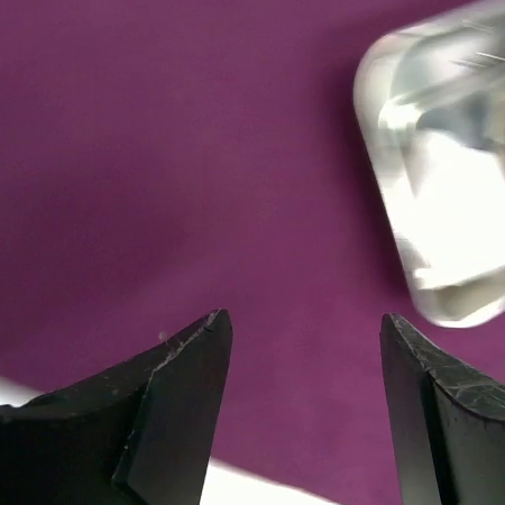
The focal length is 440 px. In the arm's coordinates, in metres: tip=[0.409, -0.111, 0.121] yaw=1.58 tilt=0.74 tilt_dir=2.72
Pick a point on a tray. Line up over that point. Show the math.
Tray: at (425, 73)
Spot straight below the gripper: (244, 264)
Gap right in the picture ≈ 0.104 m
Gap up in the picture ≈ 0.104 m
Picture right, in the arm's axes = (cos(yaw), sin(yaw)) = (cos(1.58), sin(1.58)) = (-0.009, 1.000)
Picture up, in the arm's axes = (-sin(yaw), cos(yaw)) = (-1.000, -0.009)
Move = gap right × picture right + gap up × picture up = 0.104 × (-0.009, 1.000) + 0.104 × (-1.000, -0.009) = (-0.105, 0.103) m
Goal = tip + move = (0.409, -0.111) + (-0.105, 0.103) = (0.304, -0.008) m
Length of the move = √((-0.105)² + 0.103²) = 0.147 m
Lined up before the move (within 0.02 m)? 0.147 ≥ 0.02, so no
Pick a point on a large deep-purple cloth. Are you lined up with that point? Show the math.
Large deep-purple cloth: at (168, 167)
Spot straight below the gripper: (244, 264)
Gap right in the picture ≈ -0.037 m
Gap up in the picture ≈ 0.051 m
Picture right, in the arm's axes = (cos(yaw), sin(yaw)) = (cos(1.58), sin(1.58)) = (-0.009, 1.000)
Picture up, in the arm's axes = (-sin(yaw), cos(yaw)) = (-1.000, -0.009)
Move = gap right × picture right + gap up × picture up = -0.037 × (-0.009, 1.000) + 0.051 × (-1.000, -0.009) = (-0.051, -0.037) m
Goal = tip + move = (0.409, -0.111) + (-0.051, -0.037) = (0.358, -0.148) m
Length of the move = √((-0.051)² + (-0.037)²) = 0.063 m
Lined up (within 0.02 m)? 0.063 ≥ 0.02, so no
